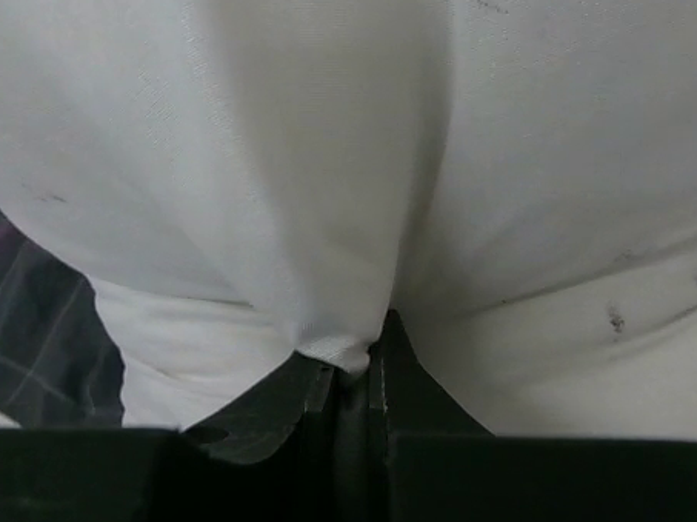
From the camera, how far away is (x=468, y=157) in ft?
0.449

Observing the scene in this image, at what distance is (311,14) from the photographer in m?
0.121

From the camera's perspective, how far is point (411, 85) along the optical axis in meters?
0.129

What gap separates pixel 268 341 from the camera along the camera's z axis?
0.164 meters

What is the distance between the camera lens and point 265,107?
12.6cm

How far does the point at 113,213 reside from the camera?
15.9cm

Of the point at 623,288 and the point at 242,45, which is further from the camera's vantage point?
the point at 623,288

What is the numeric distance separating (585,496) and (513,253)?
0.122 meters

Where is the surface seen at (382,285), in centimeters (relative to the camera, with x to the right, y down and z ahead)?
(0.8, 0.6, 14.3)

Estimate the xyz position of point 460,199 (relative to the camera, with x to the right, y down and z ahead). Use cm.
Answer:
(2.7, -1.5, 14.2)

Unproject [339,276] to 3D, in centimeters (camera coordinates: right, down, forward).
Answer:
(-0.2, 0.3, 13.8)

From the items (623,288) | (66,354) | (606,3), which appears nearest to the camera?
(606,3)

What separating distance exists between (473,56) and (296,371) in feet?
0.246

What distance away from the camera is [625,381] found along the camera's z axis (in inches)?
6.25

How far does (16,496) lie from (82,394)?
0.494 meters

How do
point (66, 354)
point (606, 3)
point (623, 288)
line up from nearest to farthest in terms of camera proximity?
1. point (606, 3)
2. point (623, 288)
3. point (66, 354)

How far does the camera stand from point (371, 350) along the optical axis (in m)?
0.114

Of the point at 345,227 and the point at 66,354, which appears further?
the point at 66,354

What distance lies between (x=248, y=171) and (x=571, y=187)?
7.4 centimetres

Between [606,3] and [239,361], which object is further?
[239,361]

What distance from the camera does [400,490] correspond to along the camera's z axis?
0.032m

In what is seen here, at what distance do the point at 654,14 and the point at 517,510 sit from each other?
124 mm

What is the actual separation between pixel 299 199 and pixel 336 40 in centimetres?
3.4
